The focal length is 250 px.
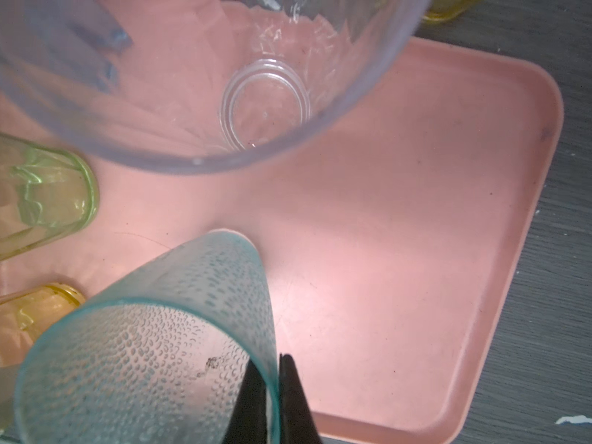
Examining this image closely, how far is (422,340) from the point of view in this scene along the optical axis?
0.646ft

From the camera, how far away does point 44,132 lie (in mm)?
172

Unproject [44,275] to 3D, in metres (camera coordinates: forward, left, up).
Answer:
(0.187, 0.201, -0.040)

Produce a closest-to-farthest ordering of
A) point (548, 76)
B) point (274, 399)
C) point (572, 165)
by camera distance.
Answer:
point (274, 399)
point (548, 76)
point (572, 165)

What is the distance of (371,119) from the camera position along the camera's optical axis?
17.4 cm

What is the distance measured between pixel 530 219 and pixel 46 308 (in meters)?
0.335

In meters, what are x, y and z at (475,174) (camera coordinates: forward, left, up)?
(0.180, -0.125, 0.031)

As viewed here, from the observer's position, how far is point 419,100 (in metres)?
0.172

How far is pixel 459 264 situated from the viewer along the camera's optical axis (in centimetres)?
18.9

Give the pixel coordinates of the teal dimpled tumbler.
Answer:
(143, 346)

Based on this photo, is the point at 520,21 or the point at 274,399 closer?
the point at 274,399

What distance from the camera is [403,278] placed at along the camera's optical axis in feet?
0.623

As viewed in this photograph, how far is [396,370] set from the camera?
0.200m

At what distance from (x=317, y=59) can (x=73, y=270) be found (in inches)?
9.25

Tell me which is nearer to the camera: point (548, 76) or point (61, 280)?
point (548, 76)

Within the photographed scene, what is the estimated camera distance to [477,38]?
0.170m

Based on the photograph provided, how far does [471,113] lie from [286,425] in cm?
20.2

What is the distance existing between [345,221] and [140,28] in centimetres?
18.7
